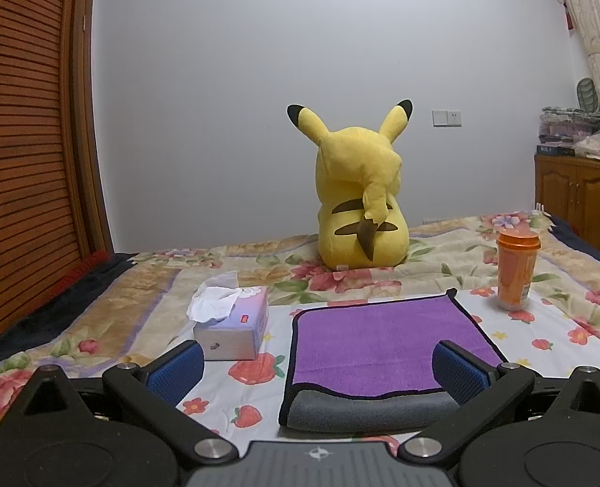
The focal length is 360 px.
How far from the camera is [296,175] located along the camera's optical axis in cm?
182.9

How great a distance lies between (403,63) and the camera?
5.454ft

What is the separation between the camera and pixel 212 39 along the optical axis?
1.636 metres

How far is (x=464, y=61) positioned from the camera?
1634 mm

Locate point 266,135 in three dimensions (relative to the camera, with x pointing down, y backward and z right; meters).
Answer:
(-0.556, -1.776, -0.177)

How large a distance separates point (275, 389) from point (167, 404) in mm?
372

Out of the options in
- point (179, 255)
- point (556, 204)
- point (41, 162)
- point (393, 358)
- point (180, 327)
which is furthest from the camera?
point (556, 204)

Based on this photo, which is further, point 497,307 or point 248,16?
point 248,16

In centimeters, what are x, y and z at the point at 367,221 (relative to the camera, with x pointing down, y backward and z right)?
(-5.0, -80.7, 15.5)

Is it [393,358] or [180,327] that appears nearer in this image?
[393,358]

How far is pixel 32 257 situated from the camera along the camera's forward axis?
0.656 metres

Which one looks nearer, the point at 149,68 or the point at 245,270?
the point at 245,270

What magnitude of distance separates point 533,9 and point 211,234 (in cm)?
242.3

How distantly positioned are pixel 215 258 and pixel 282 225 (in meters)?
0.876

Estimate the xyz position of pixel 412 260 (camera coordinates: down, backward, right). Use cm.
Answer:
(4.2, -87.6, 28.5)

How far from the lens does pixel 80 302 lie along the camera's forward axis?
2.229 ft

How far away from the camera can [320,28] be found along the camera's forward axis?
5.325ft

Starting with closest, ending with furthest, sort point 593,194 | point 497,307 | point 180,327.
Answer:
1. point 497,307
2. point 180,327
3. point 593,194

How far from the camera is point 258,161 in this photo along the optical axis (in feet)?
5.940

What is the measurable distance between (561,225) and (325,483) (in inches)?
50.98

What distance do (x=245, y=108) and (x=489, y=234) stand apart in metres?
1.328

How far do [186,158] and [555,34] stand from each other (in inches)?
93.55

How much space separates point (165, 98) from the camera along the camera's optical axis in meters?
1.719
